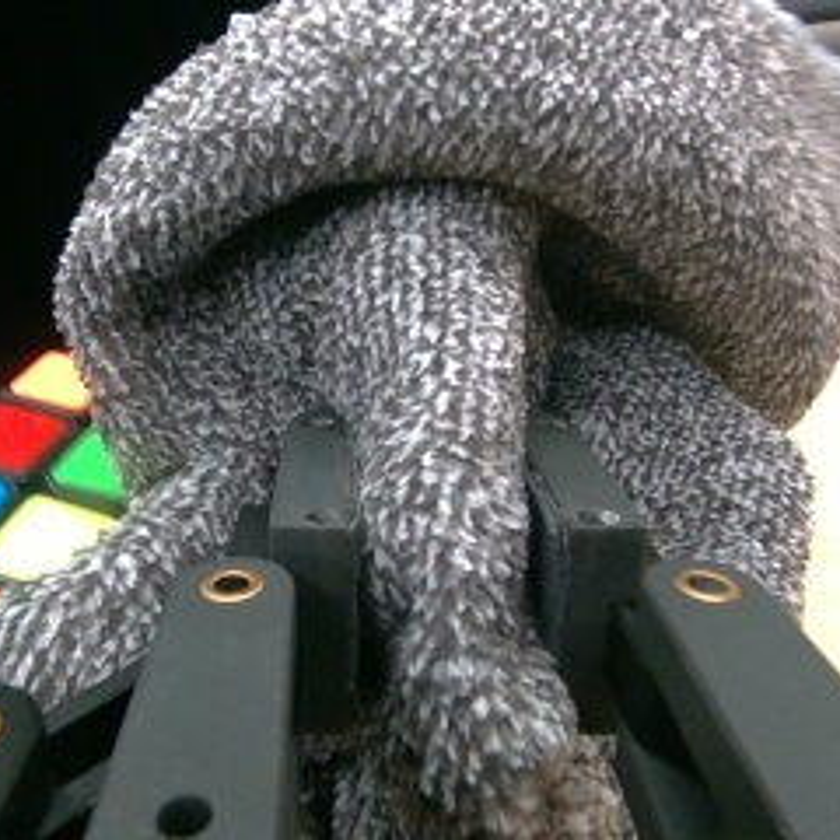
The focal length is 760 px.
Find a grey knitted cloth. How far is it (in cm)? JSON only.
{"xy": [460, 211], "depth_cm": 8.4}
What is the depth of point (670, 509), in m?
0.096
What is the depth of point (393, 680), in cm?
7.5
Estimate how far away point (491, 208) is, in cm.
8.5
